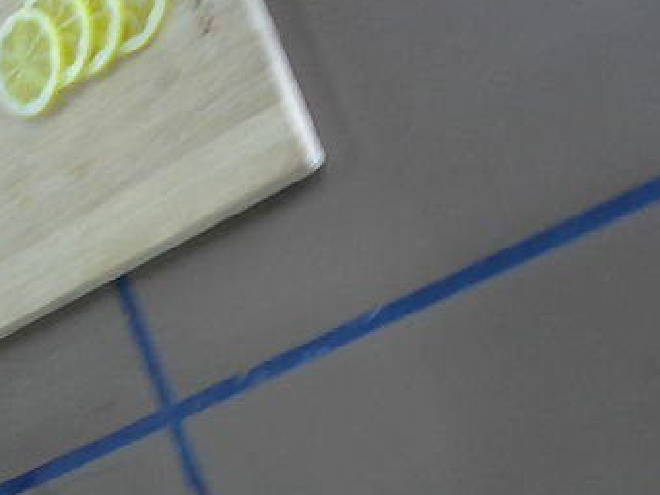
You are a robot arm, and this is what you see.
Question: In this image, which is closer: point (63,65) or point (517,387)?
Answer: point (517,387)

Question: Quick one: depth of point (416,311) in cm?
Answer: approximately 44.1 cm

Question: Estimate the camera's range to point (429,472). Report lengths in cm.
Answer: approximately 43.9 cm

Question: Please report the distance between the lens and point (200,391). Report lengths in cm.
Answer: approximately 49.4 cm

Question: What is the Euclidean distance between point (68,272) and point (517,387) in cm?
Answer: approximately 25.7 cm

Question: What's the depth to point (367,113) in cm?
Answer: approximately 45.0 cm

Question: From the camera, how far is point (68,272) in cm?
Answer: approximately 51.0 cm

